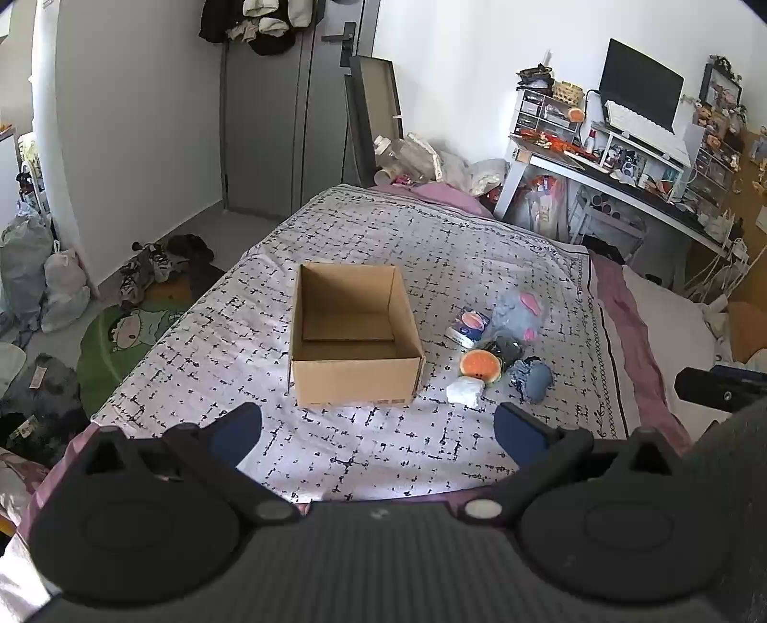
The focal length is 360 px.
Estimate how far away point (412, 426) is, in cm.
44.4
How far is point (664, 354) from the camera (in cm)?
61.8
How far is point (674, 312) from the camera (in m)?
0.760
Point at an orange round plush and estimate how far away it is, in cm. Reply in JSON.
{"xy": [480, 364], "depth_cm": 48.7}
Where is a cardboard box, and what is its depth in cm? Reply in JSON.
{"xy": [355, 342], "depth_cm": 54.1}
